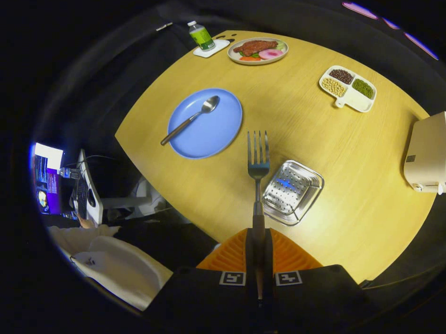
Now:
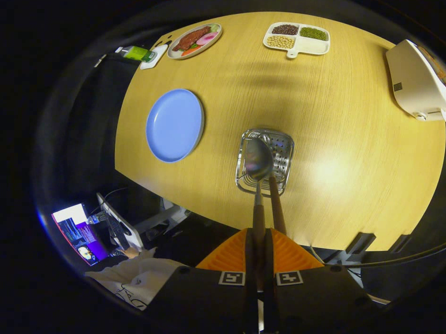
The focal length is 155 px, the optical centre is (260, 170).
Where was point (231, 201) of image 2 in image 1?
[227, 218]
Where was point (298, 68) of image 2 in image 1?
[338, 119]
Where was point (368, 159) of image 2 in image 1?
[362, 213]
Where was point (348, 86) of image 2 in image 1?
[371, 148]
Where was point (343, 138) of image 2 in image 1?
[350, 191]
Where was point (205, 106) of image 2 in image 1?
[243, 119]
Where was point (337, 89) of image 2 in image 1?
[362, 148]
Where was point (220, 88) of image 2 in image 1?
[264, 109]
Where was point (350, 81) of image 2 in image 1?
[375, 144]
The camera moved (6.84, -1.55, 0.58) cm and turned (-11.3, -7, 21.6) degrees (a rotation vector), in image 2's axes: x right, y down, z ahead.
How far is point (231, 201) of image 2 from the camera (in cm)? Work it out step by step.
In image 1: (227, 218)
Lens distortion: too large to triangulate
Estimated depth ≈ 34.7 cm
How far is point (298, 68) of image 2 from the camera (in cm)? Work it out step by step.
In image 1: (338, 119)
Lens distortion: too large to triangulate
Estimated depth ≈ 25.7 cm
